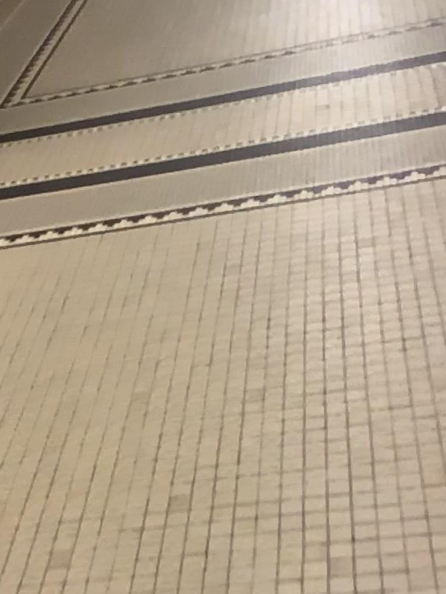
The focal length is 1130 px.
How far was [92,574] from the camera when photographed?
6.62 feet

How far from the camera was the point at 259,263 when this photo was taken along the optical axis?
303cm

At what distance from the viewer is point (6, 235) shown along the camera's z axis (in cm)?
354

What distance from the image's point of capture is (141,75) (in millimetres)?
4777

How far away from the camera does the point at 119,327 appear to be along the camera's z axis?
2.86 metres

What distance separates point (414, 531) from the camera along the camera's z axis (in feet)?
6.47

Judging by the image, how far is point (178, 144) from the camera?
3969 millimetres

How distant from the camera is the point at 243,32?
199 inches

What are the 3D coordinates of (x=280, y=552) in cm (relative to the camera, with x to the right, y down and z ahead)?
(10, 45, 198)

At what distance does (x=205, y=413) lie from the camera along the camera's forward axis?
2426 millimetres
